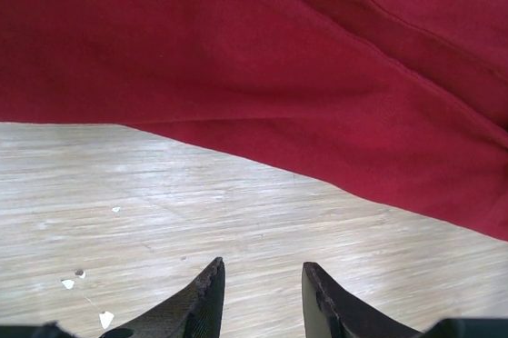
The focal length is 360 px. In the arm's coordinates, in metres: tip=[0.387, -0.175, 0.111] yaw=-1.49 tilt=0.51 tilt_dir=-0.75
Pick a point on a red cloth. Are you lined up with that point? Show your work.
Red cloth: pixel (423, 106)
Going straight down, the gripper lands at: (208, 175)
Gap right in the picture ≈ 0.155 m
Gap up in the picture ≈ 0.032 m
Picture right, in the arm's axes = (cos(yaw), sin(yaw)) = (cos(-1.49), sin(-1.49)) = (0.081, -0.997)
Picture up, in the arm's axes = (-sin(yaw), cos(yaw)) = (0.997, 0.081)
Move = gap right * picture right + gap up * picture up = 0.155 * (0.081, -0.997) + 0.032 * (0.997, 0.081) = (0.044, -0.152) m
Target = tip + move = (0.387, -0.175) + (0.044, -0.152) = (0.431, -0.327) m
Distance to move = sqrt(0.044^2 + (-0.152)^2) = 0.158 m
Lined up (within 0.02 m)? 0.158 >= 0.02, so no
